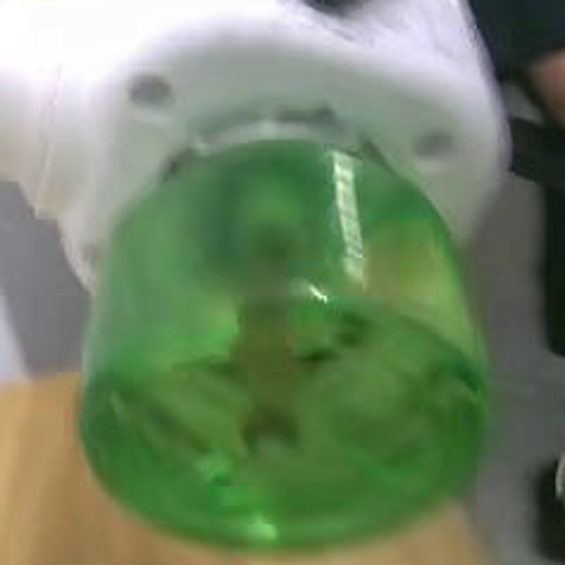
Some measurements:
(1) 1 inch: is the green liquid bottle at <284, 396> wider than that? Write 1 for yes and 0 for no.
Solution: 1
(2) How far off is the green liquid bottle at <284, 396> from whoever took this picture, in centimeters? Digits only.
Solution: 10.7
